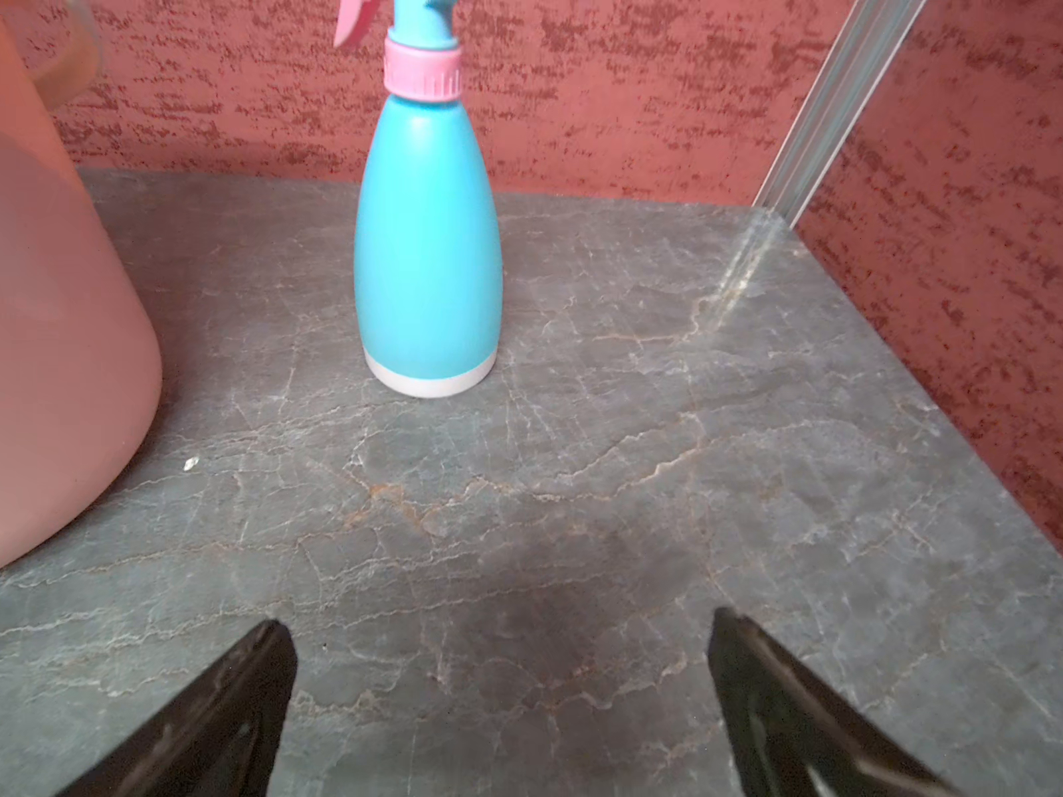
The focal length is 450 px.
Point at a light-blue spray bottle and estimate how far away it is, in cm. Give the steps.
Location: (427, 234)
Edges: (359, 198), (492, 198)
Size in pixels = 492 - 359 = 133 px
True size ~ 6.0 cm
Distance from the camera = focal length * true size / size in pixels = 450 * 6.0 / 133 = 20.3 cm
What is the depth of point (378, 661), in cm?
17.7
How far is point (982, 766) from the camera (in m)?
0.173
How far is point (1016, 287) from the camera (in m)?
0.279
